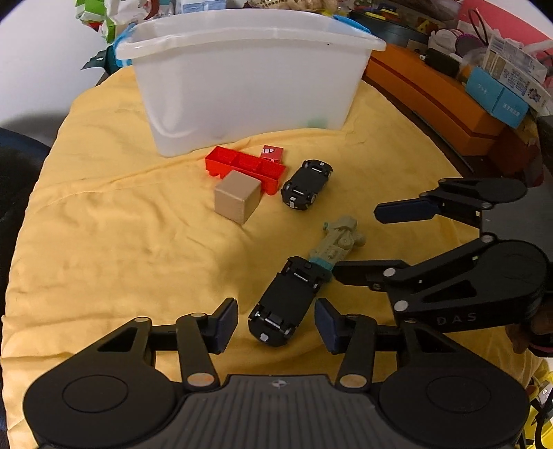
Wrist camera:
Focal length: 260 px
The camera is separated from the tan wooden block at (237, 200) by 0.198 meters.
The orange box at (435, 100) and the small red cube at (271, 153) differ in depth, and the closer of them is the small red cube.
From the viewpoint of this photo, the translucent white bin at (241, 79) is 0.208 meters away.
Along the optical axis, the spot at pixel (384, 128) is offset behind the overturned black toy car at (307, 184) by 0.087 meters.
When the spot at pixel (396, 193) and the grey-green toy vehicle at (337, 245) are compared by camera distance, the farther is the spot at pixel (396, 193).
